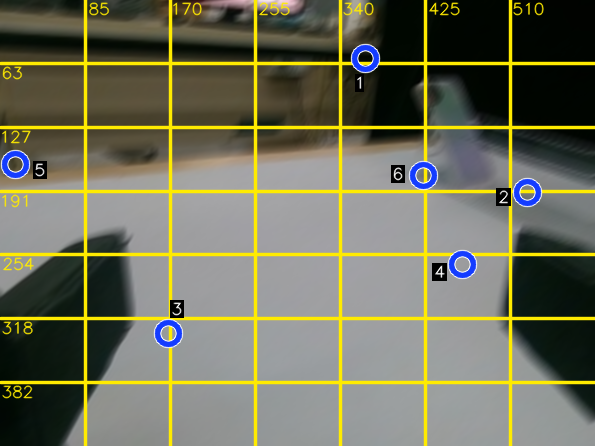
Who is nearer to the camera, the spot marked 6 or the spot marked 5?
the spot marked 6
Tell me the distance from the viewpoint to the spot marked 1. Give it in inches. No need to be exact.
about 56 in
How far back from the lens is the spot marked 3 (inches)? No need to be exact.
about 9 in
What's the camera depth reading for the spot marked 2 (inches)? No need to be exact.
about 20 in
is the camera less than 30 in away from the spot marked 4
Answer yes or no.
yes
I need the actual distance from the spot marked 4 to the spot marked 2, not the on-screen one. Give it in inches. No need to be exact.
about 9 in
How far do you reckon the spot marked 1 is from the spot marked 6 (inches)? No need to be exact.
about 41 in
